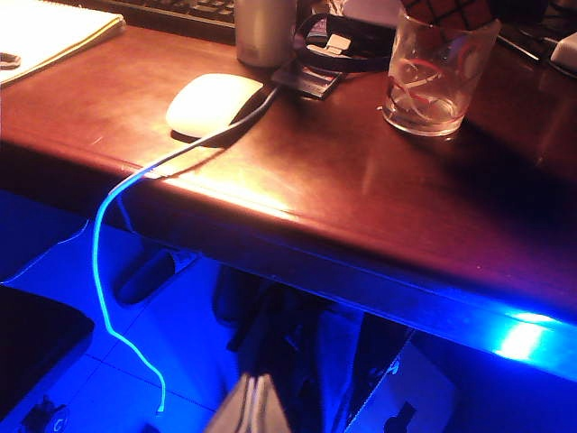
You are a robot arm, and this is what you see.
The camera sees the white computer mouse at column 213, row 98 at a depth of 36.0 cm.
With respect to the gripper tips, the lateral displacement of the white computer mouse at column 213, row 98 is 6.7 cm left.
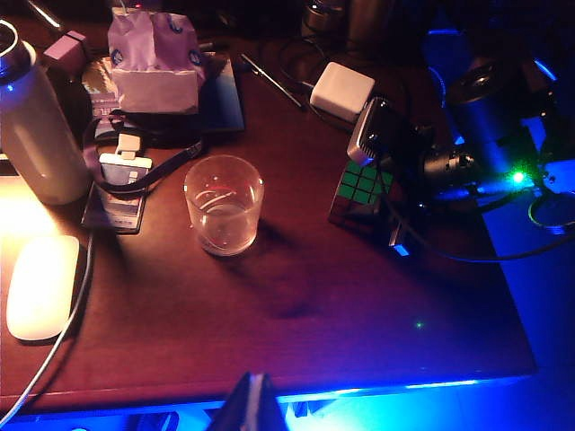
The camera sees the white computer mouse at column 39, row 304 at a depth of 40.4 cm.
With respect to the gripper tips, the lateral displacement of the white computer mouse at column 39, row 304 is 24.6 cm left.
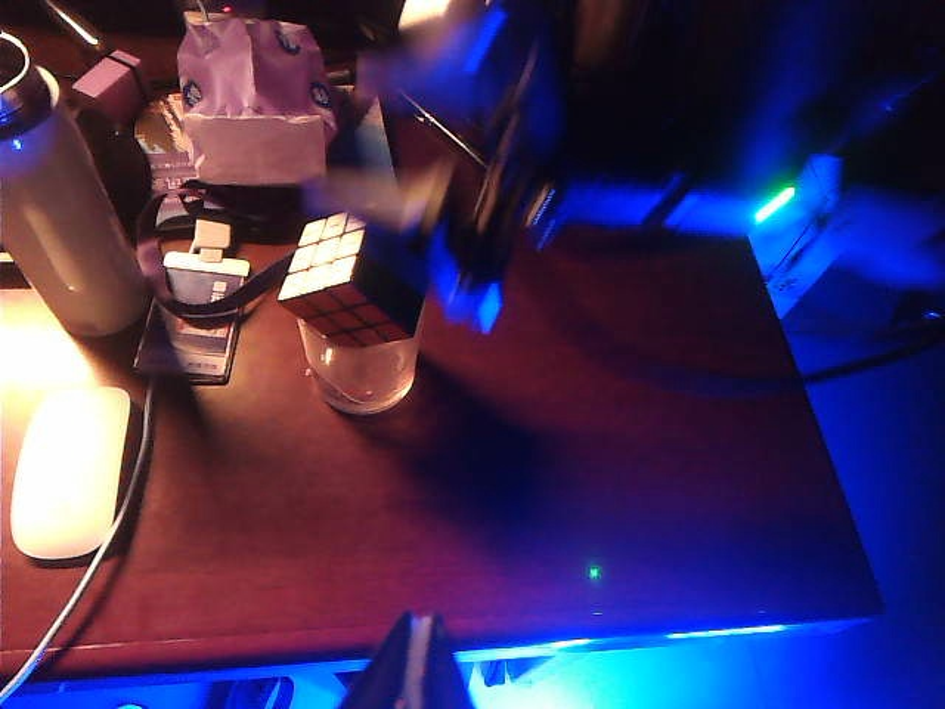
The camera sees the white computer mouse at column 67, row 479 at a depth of 40.9 cm.
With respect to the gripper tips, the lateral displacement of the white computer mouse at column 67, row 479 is 24.7 cm left.
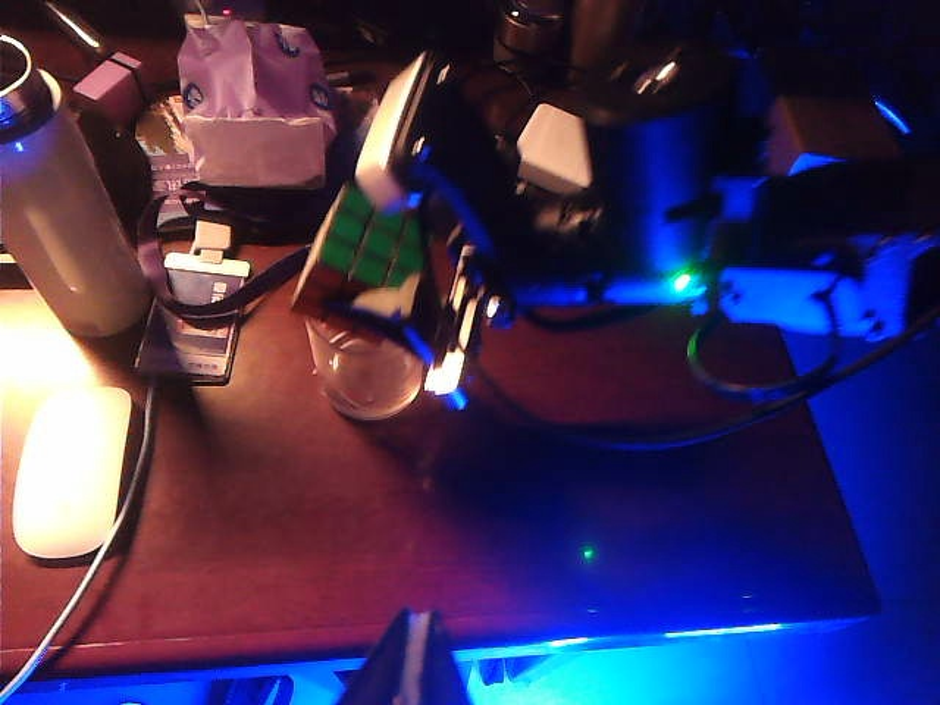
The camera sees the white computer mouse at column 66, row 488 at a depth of 40.7 cm.
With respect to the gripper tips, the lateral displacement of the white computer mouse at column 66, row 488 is 24.6 cm left.
